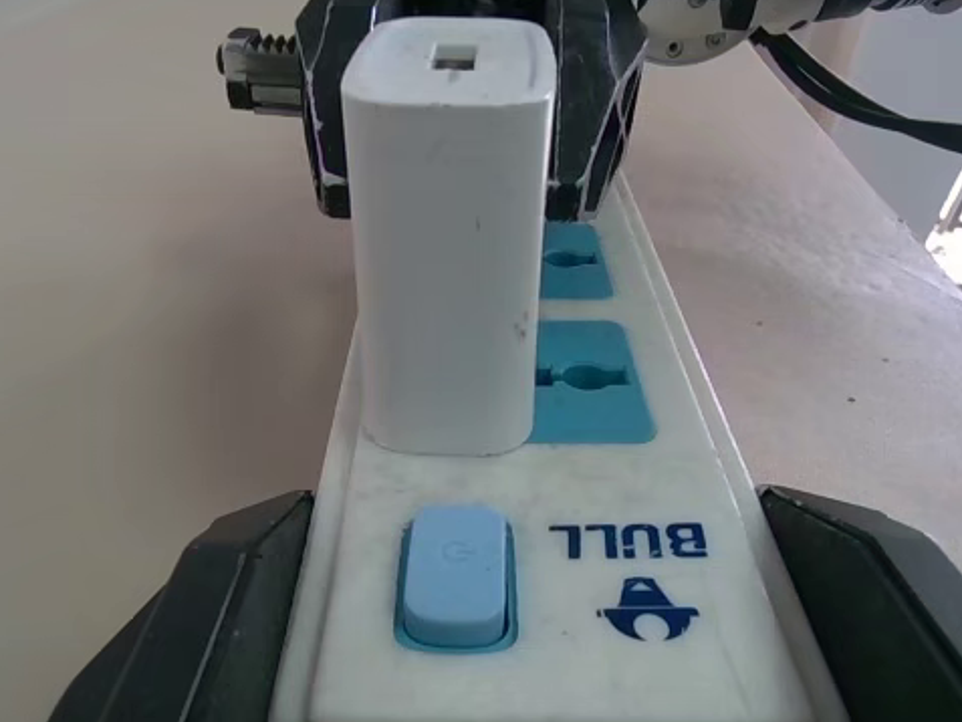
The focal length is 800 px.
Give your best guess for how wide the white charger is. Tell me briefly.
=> The breadth of the white charger is about 0.8 in.
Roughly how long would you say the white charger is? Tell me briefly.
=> Taking its longest dimension, the white charger measures about 2.1 in.
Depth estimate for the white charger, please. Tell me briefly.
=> Measured from the camera, the white charger is 3.4 in away.
